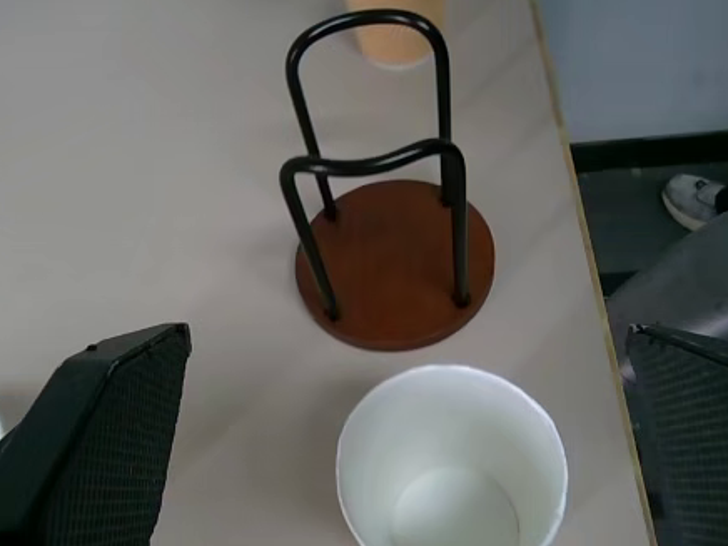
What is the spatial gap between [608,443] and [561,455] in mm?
97

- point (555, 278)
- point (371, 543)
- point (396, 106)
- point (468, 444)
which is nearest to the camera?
point (371, 543)

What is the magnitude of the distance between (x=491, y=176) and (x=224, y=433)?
0.204 m

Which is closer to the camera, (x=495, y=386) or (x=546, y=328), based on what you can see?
(x=495, y=386)

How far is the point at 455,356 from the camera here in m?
0.325

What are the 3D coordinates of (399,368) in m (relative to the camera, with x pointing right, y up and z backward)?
(0.018, -0.047, -0.325)

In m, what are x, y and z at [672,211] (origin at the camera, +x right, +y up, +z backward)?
(0.539, 0.108, -1.175)

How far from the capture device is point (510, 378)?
0.315 metres

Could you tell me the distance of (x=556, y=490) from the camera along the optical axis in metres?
0.214

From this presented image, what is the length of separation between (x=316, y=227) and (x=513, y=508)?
0.179 meters

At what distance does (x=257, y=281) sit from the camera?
363 mm

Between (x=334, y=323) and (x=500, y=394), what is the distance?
122 millimetres

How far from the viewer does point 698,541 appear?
8.6cm

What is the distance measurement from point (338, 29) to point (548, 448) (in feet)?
0.599

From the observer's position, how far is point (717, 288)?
0.456 meters

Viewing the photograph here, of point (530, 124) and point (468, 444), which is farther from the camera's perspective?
point (530, 124)

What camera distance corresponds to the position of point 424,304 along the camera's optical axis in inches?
13.12

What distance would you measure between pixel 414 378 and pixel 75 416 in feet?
0.564

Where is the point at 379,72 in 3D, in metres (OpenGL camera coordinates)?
(0.010, 0.132, -0.439)

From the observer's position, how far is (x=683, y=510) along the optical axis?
9.0cm

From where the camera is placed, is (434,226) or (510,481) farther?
(434,226)

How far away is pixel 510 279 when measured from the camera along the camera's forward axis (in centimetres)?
34.3

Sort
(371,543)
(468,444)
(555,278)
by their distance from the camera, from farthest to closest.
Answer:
(555,278)
(468,444)
(371,543)
